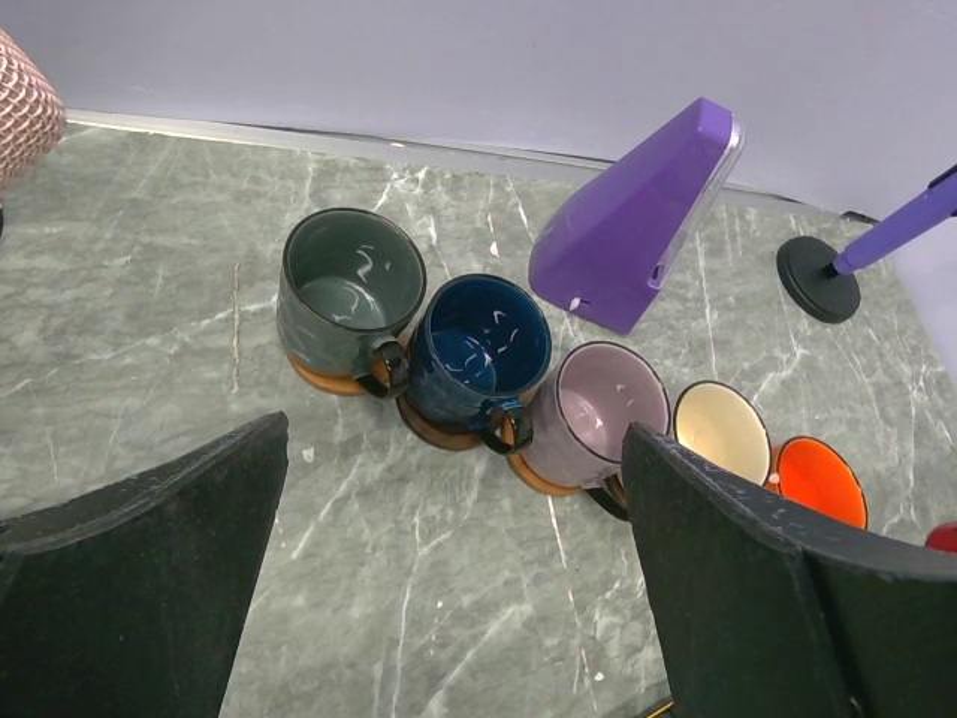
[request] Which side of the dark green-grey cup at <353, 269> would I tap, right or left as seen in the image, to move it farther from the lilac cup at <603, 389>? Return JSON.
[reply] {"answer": "right"}
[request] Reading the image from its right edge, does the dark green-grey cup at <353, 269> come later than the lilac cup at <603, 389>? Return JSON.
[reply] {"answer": "yes"}
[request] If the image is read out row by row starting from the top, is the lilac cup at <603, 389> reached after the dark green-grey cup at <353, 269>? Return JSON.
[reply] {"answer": "yes"}
